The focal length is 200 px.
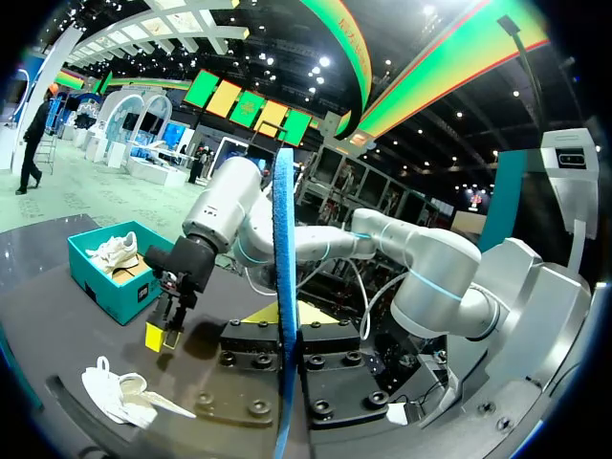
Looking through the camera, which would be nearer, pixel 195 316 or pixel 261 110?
pixel 195 316

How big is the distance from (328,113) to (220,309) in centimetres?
678.5

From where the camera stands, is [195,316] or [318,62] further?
[318,62]

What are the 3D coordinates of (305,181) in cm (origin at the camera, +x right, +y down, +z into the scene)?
(7.0, -53.4, 222.4)

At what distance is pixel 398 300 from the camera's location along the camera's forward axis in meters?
0.31

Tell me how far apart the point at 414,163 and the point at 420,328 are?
7.10m

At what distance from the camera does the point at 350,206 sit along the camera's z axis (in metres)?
2.25

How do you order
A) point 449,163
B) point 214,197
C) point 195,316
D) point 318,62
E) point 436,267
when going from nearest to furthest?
point 436,267 → point 214,197 → point 195,316 → point 318,62 → point 449,163

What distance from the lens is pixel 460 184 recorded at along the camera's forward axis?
5336 mm

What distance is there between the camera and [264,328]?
8.2cm

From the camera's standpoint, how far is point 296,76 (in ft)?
15.84

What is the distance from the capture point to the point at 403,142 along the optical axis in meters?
5.56

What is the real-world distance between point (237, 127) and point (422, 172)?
21.020ft

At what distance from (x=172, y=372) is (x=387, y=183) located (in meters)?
2.45

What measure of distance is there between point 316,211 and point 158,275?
215.4 cm

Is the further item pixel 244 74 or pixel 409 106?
pixel 244 74

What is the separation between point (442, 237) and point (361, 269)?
230.5 centimetres

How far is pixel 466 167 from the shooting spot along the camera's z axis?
446.8 cm

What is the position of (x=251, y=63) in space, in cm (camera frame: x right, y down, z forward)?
(-147.2, -515.8, 462.3)

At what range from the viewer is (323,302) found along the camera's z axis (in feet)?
8.79

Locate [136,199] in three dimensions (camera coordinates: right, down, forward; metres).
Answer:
(-3.128, -0.569, 2.932)

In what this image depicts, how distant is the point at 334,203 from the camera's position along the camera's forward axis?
7.456ft

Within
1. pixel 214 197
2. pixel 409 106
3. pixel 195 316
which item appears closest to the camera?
pixel 214 197
